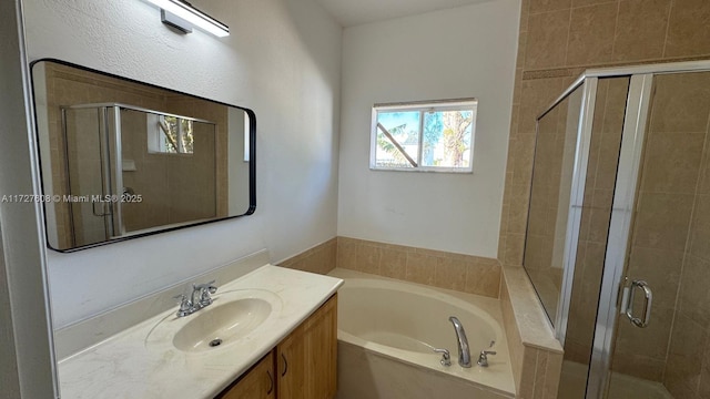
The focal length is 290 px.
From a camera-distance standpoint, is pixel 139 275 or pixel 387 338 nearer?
pixel 139 275

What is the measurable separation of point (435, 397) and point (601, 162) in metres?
1.45

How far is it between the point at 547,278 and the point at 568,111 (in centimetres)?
94

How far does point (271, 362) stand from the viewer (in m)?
1.12

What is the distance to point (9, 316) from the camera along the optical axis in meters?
0.31

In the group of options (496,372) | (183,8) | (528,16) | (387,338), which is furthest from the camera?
(387,338)

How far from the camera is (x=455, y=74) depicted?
7.29 feet

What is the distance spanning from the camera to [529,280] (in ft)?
6.43

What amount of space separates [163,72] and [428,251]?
7.05 feet

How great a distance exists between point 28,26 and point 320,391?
1.84 m

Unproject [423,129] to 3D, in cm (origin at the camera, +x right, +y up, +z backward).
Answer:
(58, 60, -244)

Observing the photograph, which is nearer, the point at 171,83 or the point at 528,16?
the point at 171,83

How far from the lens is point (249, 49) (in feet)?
5.24

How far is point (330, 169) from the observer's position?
255cm

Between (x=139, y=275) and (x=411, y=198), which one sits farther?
(x=411, y=198)

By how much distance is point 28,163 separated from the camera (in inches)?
12.9

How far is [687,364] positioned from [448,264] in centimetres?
142

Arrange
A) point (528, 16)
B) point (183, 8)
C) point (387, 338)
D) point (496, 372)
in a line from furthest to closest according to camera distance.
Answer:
point (387, 338), point (528, 16), point (496, 372), point (183, 8)

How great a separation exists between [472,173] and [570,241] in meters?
0.98

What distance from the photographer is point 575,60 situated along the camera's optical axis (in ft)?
6.24

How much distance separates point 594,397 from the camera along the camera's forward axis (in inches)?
55.2

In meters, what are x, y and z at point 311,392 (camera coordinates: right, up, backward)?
(-0.22, -0.97, -1.43)

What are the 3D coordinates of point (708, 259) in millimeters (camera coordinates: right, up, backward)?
(1983, -339, -1603)
